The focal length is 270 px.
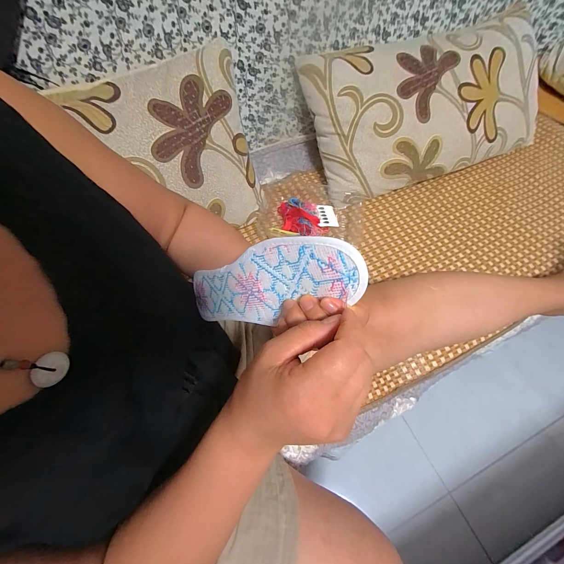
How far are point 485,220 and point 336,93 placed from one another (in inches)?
18.20

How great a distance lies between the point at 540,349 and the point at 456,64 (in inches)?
40.59

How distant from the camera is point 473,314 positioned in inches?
18.46

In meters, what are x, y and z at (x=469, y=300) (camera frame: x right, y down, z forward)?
(0.326, 0.032, 0.470)

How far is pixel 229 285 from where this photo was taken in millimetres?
295

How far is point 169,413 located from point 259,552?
8.48 inches

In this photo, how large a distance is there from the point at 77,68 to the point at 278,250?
57.8cm

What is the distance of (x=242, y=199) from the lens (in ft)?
1.948

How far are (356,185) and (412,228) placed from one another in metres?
0.170

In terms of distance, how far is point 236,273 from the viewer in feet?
0.919

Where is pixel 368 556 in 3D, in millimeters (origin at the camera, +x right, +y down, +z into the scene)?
(112, 355, 349)

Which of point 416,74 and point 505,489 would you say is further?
point 505,489

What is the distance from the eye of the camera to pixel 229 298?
0.304 m

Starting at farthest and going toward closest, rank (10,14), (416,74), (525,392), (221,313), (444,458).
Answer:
(525,392)
(444,458)
(416,74)
(10,14)
(221,313)

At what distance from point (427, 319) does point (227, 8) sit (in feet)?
2.276

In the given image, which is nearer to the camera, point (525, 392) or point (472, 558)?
point (472, 558)

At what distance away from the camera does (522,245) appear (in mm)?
621

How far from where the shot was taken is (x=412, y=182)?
68.5cm

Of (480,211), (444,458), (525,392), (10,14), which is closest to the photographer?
(10,14)

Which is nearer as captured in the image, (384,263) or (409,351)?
(409,351)

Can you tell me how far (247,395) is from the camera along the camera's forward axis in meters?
0.188

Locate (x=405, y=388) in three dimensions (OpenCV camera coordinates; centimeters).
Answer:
(24.1, 20.9, 52.7)

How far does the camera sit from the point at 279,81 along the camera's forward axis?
0.630 metres
